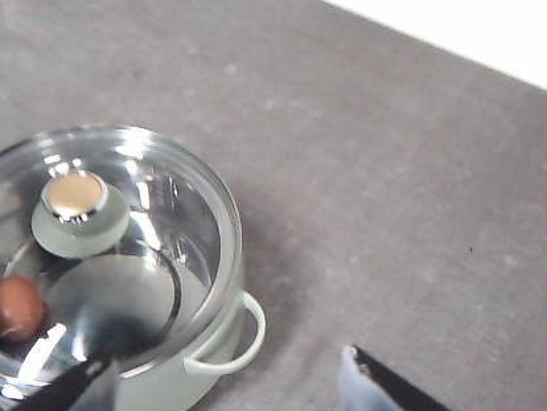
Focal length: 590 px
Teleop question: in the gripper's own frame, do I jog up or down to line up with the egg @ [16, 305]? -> You'd move down.
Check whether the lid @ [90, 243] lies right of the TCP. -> no
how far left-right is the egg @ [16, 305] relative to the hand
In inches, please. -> 6.8 inches left, approximately.
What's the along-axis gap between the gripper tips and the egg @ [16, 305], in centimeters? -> Around 31.5 centimeters to go.
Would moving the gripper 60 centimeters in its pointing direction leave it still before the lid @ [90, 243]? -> no
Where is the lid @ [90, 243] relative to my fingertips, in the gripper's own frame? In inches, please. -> You'd move 3.9 inches left, 3.1 inches down and 10.8 inches forward.
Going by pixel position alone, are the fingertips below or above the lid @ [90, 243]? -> In the image, the fingertips are below the lid @ [90, 243].
